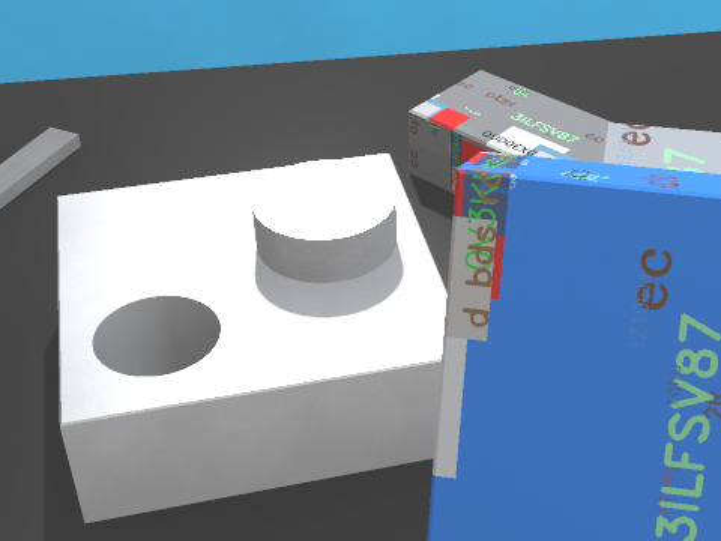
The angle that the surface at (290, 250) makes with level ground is 90°.
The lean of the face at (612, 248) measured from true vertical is 26°.
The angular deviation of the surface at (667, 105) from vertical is 90°.
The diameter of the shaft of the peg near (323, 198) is 1.6 inches.
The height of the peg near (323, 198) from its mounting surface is 0.6 inches.
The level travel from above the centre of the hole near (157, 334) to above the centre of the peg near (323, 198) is 2.3 inches.
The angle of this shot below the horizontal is 37°.
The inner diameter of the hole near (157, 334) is 1.3 inches.
